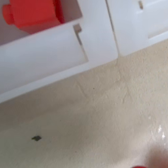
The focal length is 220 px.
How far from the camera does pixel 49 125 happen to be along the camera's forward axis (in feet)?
0.50

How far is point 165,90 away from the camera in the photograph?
143 millimetres

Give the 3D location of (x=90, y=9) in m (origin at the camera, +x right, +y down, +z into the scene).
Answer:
(0.003, -0.028, 0.092)

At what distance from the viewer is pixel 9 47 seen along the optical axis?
105 millimetres

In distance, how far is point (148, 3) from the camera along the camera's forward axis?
9.5cm

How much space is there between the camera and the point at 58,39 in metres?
0.10

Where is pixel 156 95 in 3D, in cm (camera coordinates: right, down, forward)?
(4.9, 0.7, 14.4)

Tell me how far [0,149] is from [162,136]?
10.2cm

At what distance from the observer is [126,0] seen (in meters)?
0.09

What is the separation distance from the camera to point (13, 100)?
0.505 ft

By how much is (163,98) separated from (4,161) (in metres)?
0.11

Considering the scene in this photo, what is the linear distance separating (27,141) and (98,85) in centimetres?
5.5

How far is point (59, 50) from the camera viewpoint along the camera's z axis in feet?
0.36

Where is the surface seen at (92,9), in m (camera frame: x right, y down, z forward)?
(0.004, -0.028, 0.092)

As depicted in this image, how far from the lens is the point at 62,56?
111 millimetres
